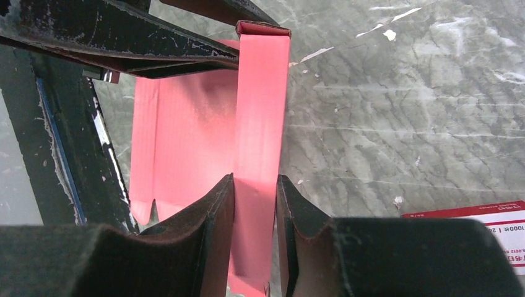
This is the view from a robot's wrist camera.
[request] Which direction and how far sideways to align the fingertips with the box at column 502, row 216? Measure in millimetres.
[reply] right: 141
